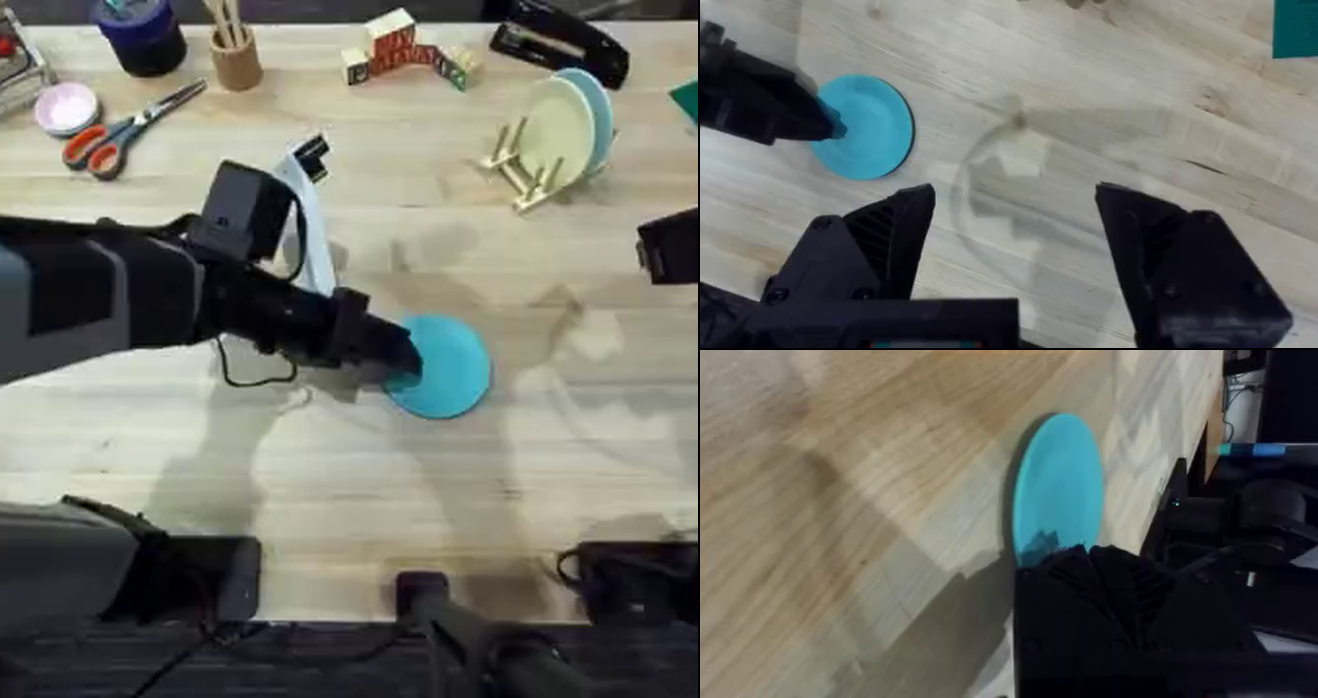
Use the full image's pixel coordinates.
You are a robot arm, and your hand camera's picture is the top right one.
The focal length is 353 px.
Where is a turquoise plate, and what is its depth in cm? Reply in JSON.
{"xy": [865, 126], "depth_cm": 39.2}
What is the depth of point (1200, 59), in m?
0.391
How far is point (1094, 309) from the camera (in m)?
0.430
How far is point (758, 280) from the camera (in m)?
0.420
